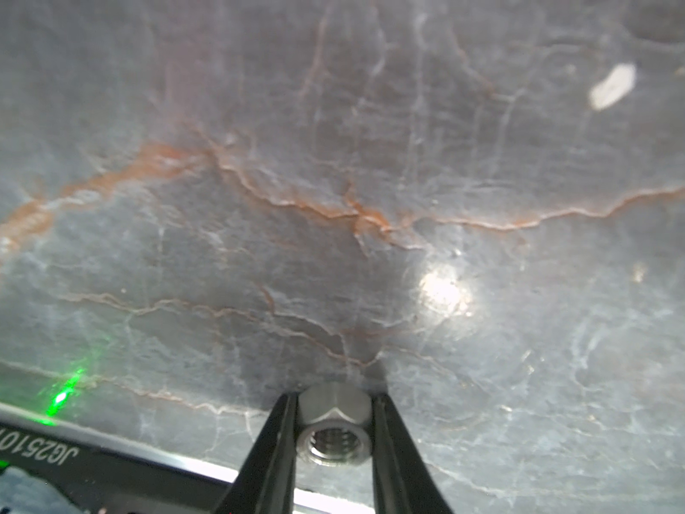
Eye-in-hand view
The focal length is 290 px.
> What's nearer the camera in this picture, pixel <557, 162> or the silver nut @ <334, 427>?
It looks like pixel <557, 162> is nearer.
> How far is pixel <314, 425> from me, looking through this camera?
Estimated at 3.4 inches.
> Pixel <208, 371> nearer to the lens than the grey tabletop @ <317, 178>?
No.
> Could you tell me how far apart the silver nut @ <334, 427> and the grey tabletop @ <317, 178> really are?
Roughly 2.7 inches in a straight line.
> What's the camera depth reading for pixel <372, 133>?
Roughly 2.4 inches from the viewpoint.
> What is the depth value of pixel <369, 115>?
About 2.3 inches from the camera.
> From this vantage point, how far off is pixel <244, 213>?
Looks like 2.7 inches.
